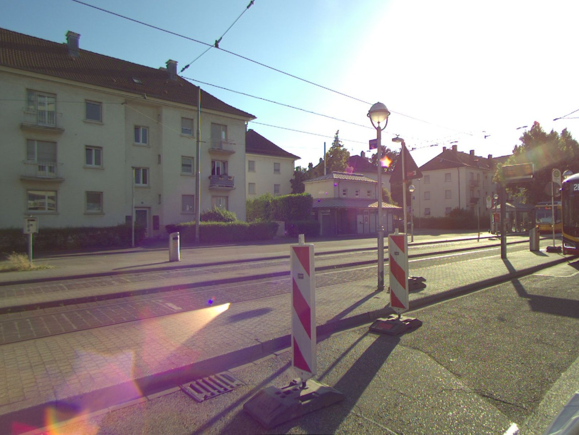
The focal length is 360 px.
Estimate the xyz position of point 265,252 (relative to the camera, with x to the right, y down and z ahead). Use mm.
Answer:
(-1103, 1563, 16661)

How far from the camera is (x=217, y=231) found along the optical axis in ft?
80.3

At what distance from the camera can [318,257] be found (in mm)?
14903

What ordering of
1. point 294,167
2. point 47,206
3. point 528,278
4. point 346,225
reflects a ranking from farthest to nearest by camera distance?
point 294,167 → point 346,225 → point 47,206 → point 528,278

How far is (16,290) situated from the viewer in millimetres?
8767

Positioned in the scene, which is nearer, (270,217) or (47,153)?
(47,153)

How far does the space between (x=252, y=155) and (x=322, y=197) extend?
15685mm

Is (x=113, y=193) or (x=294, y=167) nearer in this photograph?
(x=113, y=193)

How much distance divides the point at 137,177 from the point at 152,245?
22.8 ft

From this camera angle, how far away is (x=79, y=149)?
2332 cm

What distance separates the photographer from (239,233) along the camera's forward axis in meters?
25.5

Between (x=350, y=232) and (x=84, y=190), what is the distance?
2183 cm

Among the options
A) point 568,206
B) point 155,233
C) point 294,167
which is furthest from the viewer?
point 294,167

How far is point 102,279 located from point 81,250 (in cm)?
1090

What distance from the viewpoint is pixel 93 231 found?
20.0 m

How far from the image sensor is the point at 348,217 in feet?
116

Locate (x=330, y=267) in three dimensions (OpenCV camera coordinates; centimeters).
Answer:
(133, 153, 1144)

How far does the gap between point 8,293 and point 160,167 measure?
767 inches

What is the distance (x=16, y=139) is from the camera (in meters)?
21.3

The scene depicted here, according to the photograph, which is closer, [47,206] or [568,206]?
[568,206]

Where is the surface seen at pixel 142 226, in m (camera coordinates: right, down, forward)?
(-8.89, 0.52, 21.99)

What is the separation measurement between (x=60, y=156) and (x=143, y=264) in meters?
14.8

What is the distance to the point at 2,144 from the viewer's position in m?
20.9
